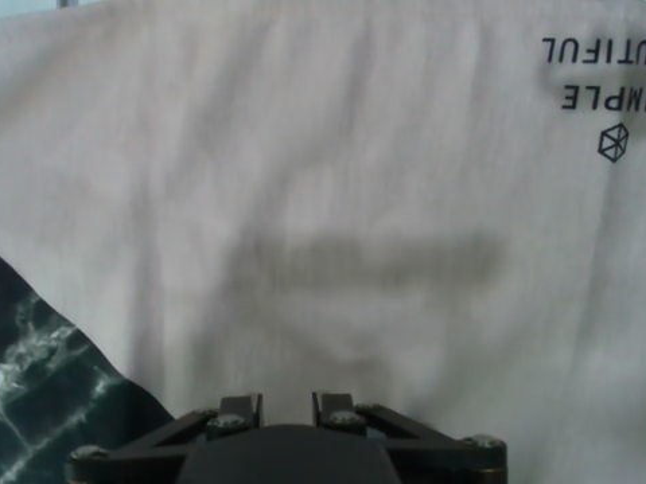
Relative to the camera, the spot at pixel 292,270 sits at a depth of 30.3 centimeters.
In this image, the depth of the spot at pixel 586,264 is roughly 31.1 centimeters.
Relative to the camera, the spot at pixel 613,237 sits at a depth of 30.9 centimeters.
The distance between the lens and the spot at pixel 191,157 is 28.4 centimeters.
The spot at pixel 58,265 is at a depth of 29.3 centimeters.
